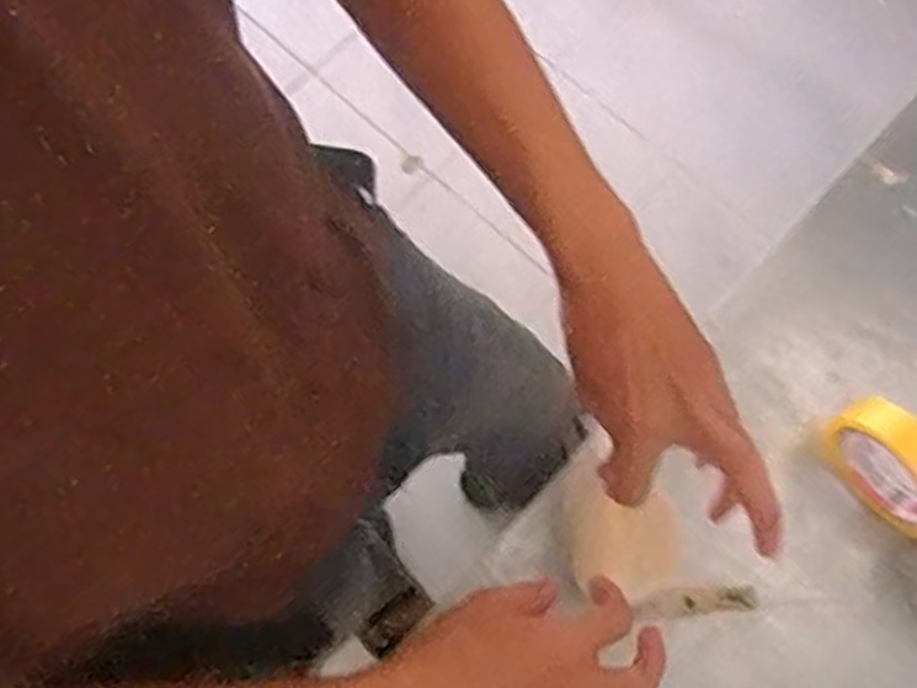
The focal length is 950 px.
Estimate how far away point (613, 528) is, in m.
0.608
